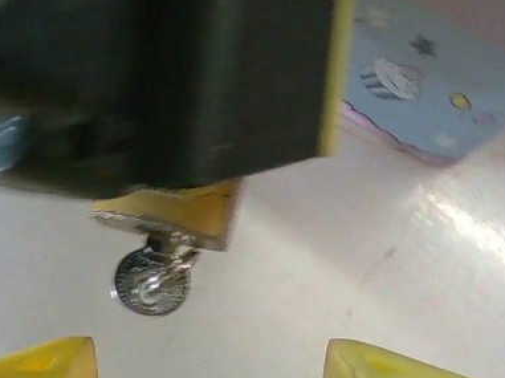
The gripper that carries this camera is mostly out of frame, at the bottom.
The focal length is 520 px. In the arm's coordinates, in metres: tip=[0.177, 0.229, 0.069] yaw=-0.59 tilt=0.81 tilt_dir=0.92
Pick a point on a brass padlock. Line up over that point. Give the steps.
Brass padlock: at (175, 215)
Going straight down, the gripper lands at: (198, 363)
Gap right in the picture ~ -0.008 m
Gap up in the picture ~ 0.027 m
Picture right, in the arm's axes = (cos(yaw), sin(yaw)) = (cos(-0.59), sin(-0.59)) = (0.831, -0.556)
Picture up, in the arm's axes = (-sin(yaw), cos(yaw)) = (0.556, 0.831)
Move = gap right * picture right + gap up * picture up = -0.008 * (0.831, -0.556) + 0.027 * (0.556, 0.831) = (0.008, 0.027) m
Goal = tip + move = (0.177, 0.229) + (0.008, 0.027) = (0.185, 0.256) m
Distance to move = sqrt(0.008**2 + 0.027**2) = 0.028 m
Lined up before moving (within 0.02 m)? 0.028 >= 0.02, so no
